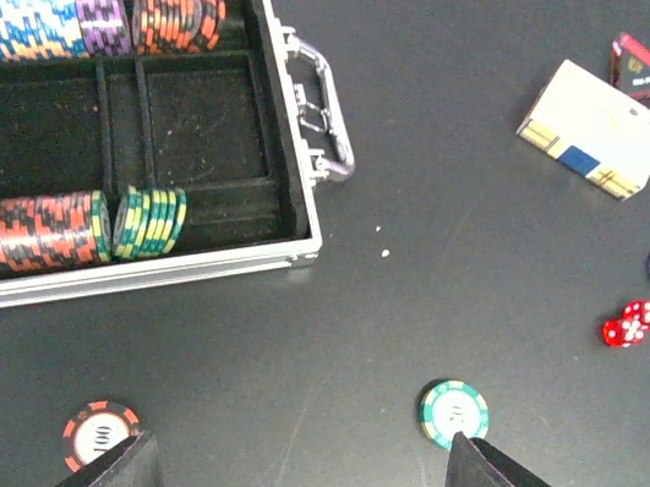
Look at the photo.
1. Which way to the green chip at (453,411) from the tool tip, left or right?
right
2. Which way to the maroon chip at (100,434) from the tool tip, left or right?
left
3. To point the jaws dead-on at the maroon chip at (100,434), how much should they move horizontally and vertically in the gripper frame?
10.7 cm left, 10.2 cm down
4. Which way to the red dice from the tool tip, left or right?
right
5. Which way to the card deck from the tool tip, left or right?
right
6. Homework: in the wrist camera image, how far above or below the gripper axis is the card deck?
3.5 cm up
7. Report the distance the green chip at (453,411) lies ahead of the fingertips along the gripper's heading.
14.9 cm
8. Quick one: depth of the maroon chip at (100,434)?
25.0 cm
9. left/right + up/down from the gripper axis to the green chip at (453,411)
8.5 cm right, 10.7 cm down
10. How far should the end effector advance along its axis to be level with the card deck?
28.1 cm
